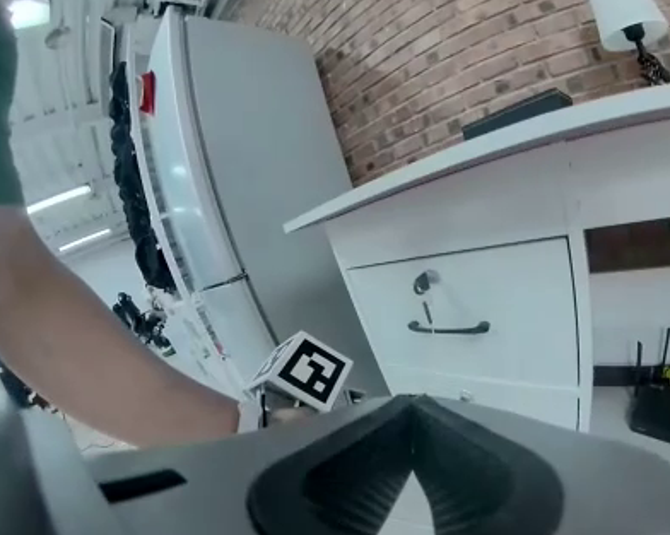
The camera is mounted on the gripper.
> What depth would a depth sensor at the camera report for point <421, 274>, in inches? Tell me briefly.
About 10.6 inches from the camera.
> Which one is more in the foreground, point <274, 137> or point <399, 339>? Tell me briefly.
Closer: point <399, 339>
> Find the distance between point <404, 315> and the camera. Give it in inches. Answer in a sentence.
Its depth is about 13.3 inches.
> Can you tell how far point <250, 349> is from the camera, in inches? Answer in a sentence.
I'd say 29.5 inches.
> For the log: distance between point <171, 311> and point <399, 339>, in inches? Tell me briefly.
About 79.2 inches apart.
> How far is point <298, 349> from me, looking through this camera, in inches? Answer in a sentence.
It's about 9.9 inches away.
